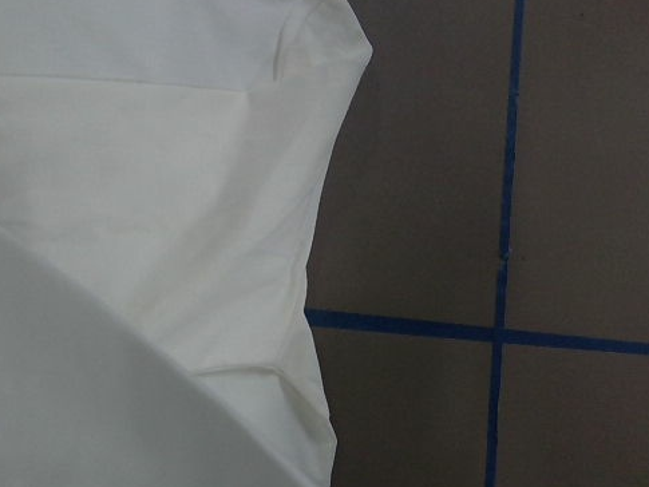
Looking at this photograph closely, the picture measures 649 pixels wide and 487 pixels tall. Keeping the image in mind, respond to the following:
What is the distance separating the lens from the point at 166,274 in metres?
0.309

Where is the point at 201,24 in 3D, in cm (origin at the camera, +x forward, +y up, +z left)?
(32.9, 11.7, 6.6)

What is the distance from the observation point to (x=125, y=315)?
0.292m

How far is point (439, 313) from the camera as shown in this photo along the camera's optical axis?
0.416 m

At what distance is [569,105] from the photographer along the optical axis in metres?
0.508

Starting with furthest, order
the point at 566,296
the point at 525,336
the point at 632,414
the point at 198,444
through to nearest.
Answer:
the point at 632,414 → the point at 566,296 → the point at 525,336 → the point at 198,444

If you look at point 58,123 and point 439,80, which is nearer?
point 58,123

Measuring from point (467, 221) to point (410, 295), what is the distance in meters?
0.073

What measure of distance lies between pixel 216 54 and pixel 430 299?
0.668ft

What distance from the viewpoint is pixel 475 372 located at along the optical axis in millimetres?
432

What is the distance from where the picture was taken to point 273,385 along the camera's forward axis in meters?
0.338

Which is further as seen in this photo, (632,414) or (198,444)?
(632,414)

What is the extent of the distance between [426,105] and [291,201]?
134 mm

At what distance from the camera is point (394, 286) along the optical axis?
395mm

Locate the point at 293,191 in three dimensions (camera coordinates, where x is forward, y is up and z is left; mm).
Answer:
(343, 28, 17)

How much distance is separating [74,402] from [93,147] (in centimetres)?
12.1

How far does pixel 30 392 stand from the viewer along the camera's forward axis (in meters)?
0.247

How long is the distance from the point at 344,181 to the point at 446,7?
6.12 inches

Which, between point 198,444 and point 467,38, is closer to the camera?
point 198,444

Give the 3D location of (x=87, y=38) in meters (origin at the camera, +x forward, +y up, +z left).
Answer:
(0.294, 0.099, 0.114)

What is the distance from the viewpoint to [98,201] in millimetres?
292

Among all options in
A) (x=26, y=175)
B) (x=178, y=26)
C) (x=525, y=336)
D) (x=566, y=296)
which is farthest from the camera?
(x=566, y=296)

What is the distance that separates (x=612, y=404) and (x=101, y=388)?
0.431 m
